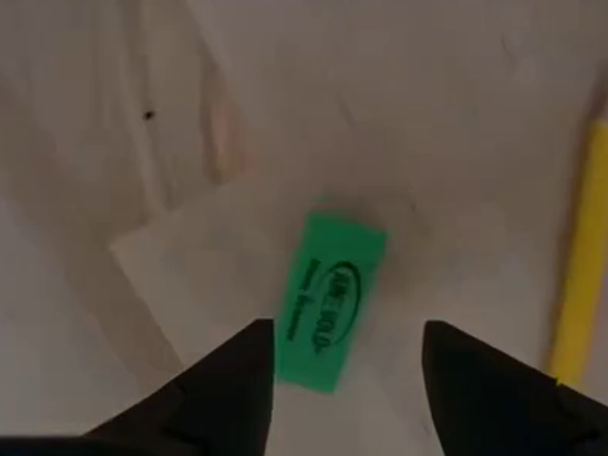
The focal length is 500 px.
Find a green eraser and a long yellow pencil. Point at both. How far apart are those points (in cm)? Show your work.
Green eraser: at (333, 302), depth ≈ 12.5 cm
Long yellow pencil: at (588, 234), depth ≈ 12.2 cm
Gap across the image ≈ 6.5 cm
Depth gap = 12.5 - 12.2 = 0.3 cm
Distance = sqrt(gap across the image^2 + depth gap^2) = sqrt(6.5^2 + 0.3^2) = 6.5 cm
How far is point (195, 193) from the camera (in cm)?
12.3
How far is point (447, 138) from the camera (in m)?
0.119
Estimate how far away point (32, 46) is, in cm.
11.3
